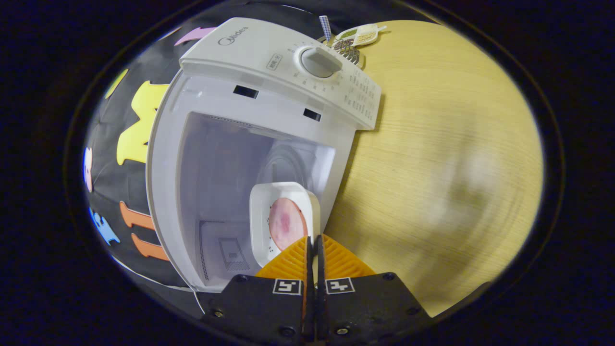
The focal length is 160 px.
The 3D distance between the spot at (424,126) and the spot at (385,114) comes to 2.8 in.
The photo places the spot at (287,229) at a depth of 6.9 in.
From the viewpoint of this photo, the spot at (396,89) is 7.4 in away.
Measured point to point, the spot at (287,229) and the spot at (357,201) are 4.6 in apart.
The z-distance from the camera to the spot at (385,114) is 8.1 in.
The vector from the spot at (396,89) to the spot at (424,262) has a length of 11.5 in.
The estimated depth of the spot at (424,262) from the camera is 4.8 in.
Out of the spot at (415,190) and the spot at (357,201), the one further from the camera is the spot at (357,201).
